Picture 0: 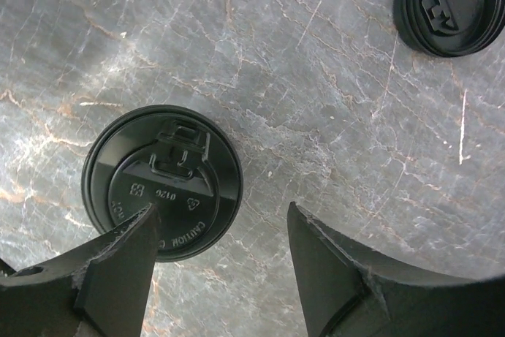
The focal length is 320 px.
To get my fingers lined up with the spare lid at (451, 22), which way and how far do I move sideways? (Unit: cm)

18.6 cm to the right.

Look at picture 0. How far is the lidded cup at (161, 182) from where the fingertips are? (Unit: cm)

4.0 cm.

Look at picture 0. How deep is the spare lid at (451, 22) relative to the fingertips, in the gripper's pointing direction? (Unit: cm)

17.9 cm.

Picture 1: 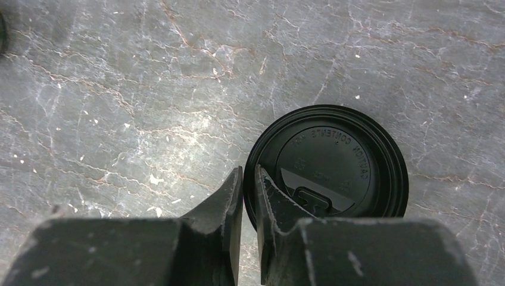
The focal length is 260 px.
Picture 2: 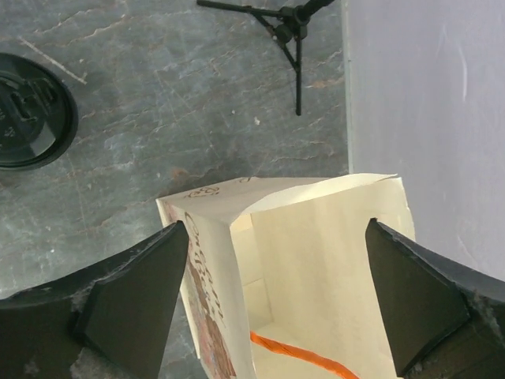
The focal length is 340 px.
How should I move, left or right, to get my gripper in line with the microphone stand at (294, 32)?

Right.

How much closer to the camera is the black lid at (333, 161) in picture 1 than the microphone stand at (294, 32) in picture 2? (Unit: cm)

25.6 cm.

